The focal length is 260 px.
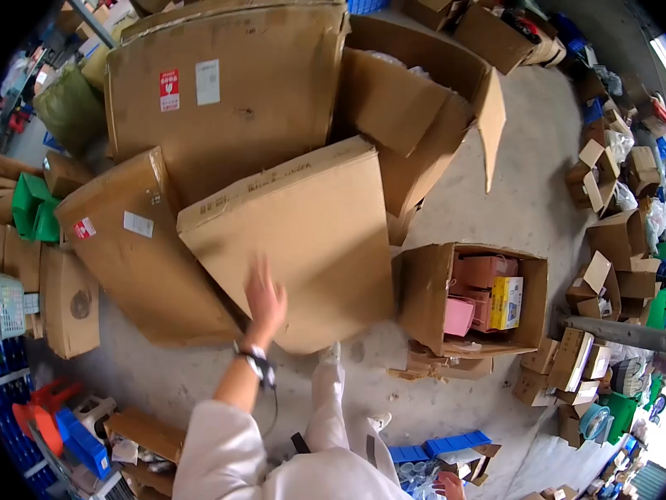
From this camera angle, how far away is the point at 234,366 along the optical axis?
43.9 centimetres

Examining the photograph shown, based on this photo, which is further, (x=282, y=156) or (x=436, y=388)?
(x=436, y=388)

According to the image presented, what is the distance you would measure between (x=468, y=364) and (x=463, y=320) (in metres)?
0.288

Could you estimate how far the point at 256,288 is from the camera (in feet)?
1.879

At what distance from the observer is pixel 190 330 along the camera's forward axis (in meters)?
1.032

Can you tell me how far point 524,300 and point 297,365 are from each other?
109.0cm

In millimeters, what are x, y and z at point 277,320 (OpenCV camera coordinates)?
(-126, 159, 558)

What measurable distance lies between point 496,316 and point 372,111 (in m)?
0.870

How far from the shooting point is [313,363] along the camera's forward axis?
1164mm

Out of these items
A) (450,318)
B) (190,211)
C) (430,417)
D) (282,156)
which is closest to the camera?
(190,211)

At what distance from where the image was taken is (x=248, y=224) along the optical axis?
0.628 m

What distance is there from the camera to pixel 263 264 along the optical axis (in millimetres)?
587

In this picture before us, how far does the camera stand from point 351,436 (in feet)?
3.710

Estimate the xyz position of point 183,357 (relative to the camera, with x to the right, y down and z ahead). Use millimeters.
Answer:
(-775, 542, 1069)

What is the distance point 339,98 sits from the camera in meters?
0.610

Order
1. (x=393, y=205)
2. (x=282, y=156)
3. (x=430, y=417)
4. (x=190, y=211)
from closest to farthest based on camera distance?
(x=190, y=211), (x=282, y=156), (x=393, y=205), (x=430, y=417)

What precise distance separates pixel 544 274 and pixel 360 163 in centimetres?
82.7

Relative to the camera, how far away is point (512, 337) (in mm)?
847

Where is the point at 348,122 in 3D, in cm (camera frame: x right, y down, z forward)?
(3.7, -33.9, 62.2)

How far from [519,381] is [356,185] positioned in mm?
1541

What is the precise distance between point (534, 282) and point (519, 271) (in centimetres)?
9.5
